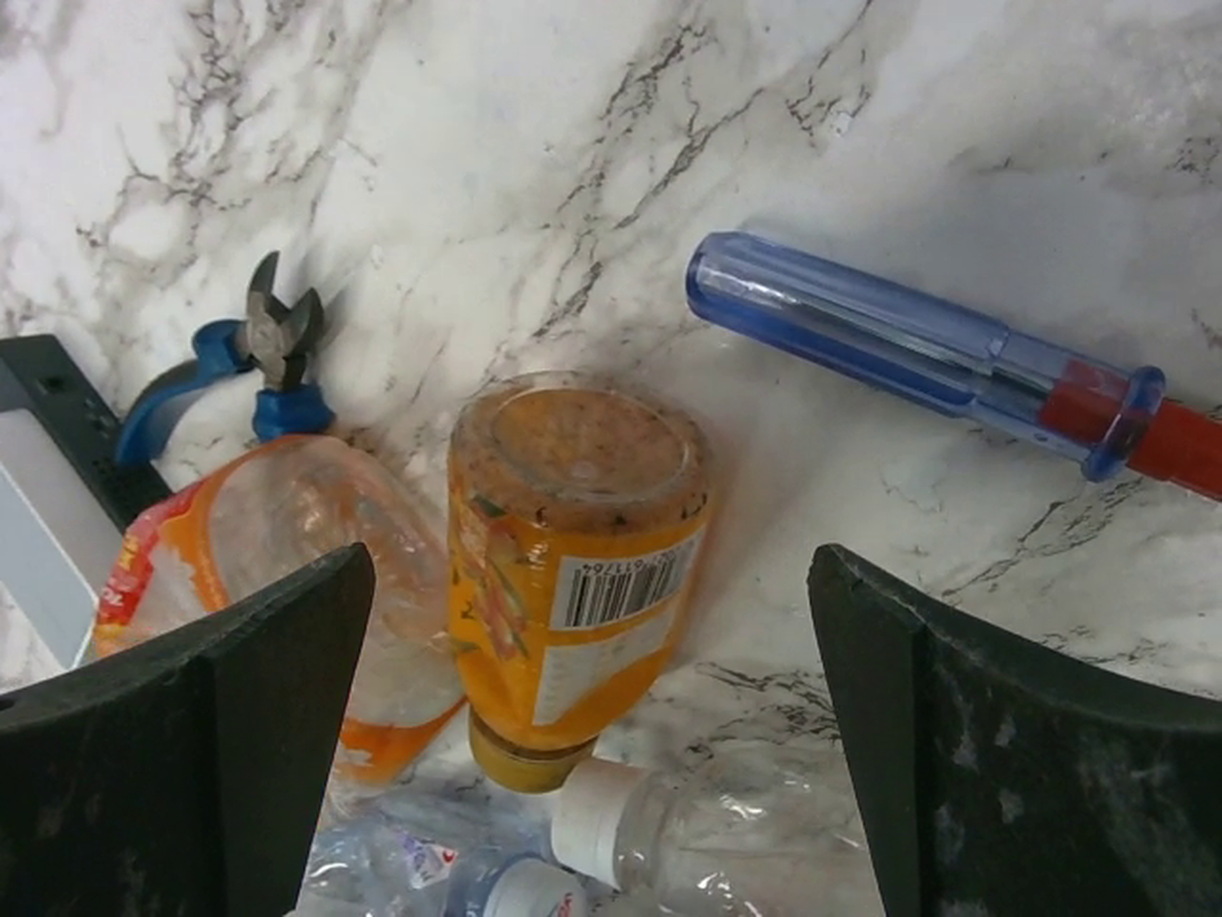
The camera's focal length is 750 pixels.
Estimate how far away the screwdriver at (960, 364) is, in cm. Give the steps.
True span ≈ 2.1 cm
Opposite edges: (944, 414), (977, 312)
Span in the image = √((977 - 944)² + (414 - 312)²) = 107 px
Distance from the camera = focal length · true span / span in the image = 750 · 2.1 / 107 = 14.7 cm
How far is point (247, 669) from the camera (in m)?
0.10
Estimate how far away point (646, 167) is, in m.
0.18
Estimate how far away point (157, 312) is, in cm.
30.0
